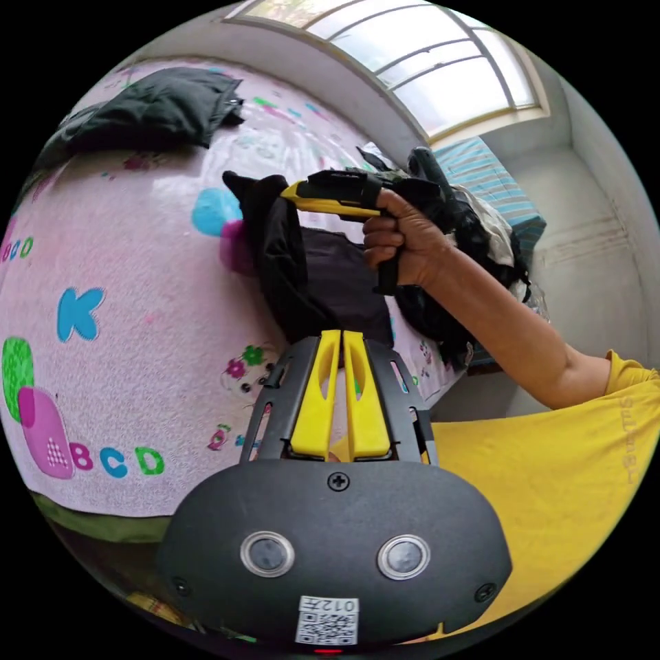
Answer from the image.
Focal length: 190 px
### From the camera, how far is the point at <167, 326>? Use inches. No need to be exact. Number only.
8

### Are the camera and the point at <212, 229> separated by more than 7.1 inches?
Yes

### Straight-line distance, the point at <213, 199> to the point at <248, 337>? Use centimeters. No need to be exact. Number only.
29

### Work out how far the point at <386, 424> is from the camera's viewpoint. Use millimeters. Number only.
70

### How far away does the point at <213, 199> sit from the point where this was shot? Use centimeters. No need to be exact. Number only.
28

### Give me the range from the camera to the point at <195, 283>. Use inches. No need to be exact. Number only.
10

